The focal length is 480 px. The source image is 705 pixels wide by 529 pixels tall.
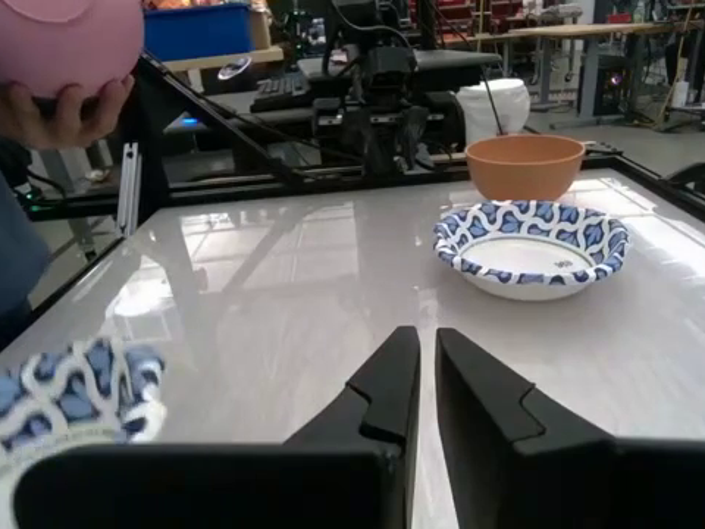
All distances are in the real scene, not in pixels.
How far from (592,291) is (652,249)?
13.2 centimetres

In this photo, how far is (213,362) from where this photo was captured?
16.46 inches

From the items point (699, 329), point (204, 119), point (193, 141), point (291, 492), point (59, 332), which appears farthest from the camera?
point (193, 141)

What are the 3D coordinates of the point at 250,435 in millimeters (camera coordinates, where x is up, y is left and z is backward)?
(-119, 71, -335)

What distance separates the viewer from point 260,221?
718 mm

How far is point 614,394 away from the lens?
32.7 cm

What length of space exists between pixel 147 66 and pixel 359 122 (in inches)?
12.54

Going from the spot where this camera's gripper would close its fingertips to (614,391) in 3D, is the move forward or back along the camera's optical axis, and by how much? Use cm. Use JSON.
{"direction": "forward", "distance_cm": 22.2}

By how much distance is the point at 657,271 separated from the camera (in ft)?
1.56

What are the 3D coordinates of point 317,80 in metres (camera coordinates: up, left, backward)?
(0.424, 0.077, -1.106)

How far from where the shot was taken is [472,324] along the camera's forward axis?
426 mm

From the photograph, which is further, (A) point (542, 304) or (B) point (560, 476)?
(A) point (542, 304)

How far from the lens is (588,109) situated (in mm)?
5237

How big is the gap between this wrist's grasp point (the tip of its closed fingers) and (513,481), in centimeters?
4.6

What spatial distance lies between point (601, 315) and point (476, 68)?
3.267ft

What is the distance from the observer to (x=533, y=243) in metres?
0.50

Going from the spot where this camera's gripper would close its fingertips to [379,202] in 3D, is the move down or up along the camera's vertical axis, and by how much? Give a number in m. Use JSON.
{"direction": "up", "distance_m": 0.116}

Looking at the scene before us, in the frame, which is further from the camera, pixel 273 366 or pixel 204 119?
pixel 204 119

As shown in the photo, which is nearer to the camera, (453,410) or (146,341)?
(453,410)

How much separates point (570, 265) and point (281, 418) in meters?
0.30

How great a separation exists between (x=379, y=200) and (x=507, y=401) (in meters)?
0.69

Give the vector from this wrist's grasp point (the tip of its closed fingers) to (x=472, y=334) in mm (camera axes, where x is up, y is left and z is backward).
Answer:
(-41, -88, -303)

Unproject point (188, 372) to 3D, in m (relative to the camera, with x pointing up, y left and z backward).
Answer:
(-0.091, 0.137, -0.409)

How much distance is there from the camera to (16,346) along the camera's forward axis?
18.71 inches

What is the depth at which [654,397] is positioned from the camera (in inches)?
12.55

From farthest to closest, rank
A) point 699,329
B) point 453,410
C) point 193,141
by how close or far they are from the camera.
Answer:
point 193,141, point 699,329, point 453,410

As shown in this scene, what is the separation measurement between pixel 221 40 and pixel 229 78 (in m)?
0.80
